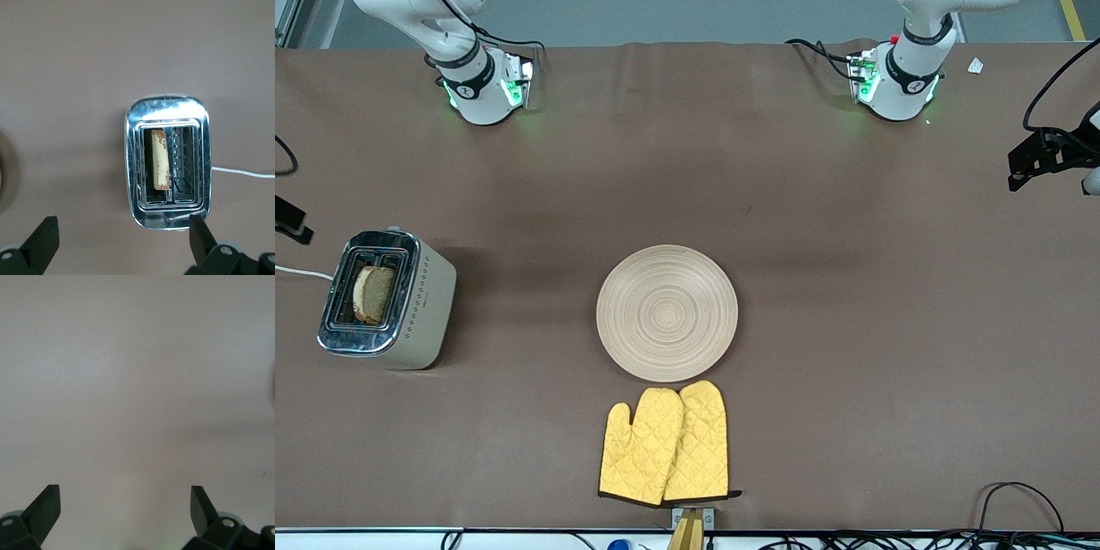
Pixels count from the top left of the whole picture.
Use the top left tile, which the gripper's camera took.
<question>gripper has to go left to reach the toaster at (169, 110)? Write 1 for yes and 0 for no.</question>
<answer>0</answer>
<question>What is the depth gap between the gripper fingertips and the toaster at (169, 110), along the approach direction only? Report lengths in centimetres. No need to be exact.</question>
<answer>Approx. 24cm.</answer>
